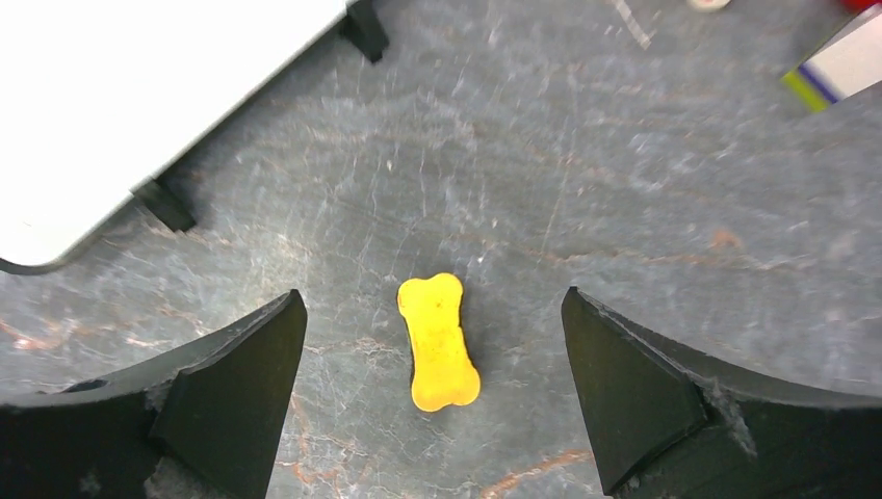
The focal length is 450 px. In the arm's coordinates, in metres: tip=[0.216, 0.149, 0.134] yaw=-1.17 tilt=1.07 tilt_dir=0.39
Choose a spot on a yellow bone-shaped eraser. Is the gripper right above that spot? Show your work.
Yellow bone-shaped eraser: at (437, 343)
Spot straight below the gripper: (431, 313)
Gap right in the image ≈ 0.003 m
Gap up in the image ≈ -0.016 m
Image right, in the arm's axes = (cos(yaw), sin(yaw)) = (cos(-1.17), sin(-1.17)) = (0.390, -0.921)
Image up, in the arm's axes = (-sin(yaw), cos(yaw)) = (0.921, 0.390)
Move = gap right × image right + gap up × image up = 0.003 × (0.390, -0.921) + (-0.016) × (0.921, 0.390) = (-0.014, -0.009) m
New position = tip + move = (0.216, 0.149) + (-0.014, -0.009) = (0.202, 0.140) m
Length of the move = √((-0.014)² + (-0.009)²) = 0.017 m
Lined up (within 0.02 m)? 0.017 < 0.02, so yes
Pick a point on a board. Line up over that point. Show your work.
Board: at (124, 83)
Spot straight below the gripper: (431, 313)
Gap right in the image ≈ -0.154 m
Gap up in the image ≈ 0.111 m
Image right, in the arm's axes = (cos(yaw), sin(yaw)) = (cos(-1.17), sin(-1.17)) = (0.390, -0.921)
Image up, in the arm's axes = (-sin(yaw), cos(yaw)) = (0.921, 0.390)
Move = gap right × image right + gap up × image up = -0.154 × (0.390, -0.921) + 0.111 × (0.921, 0.390) = (0.042, 0.185) m
New position = tip + move = (0.216, 0.149) + (0.042, 0.185) = (0.258, 0.334) m
Length of the move = √(0.042² + 0.185²) = 0.190 m
Lined up already (within 0.02 m)? 0.190 ≥ 0.02, so no
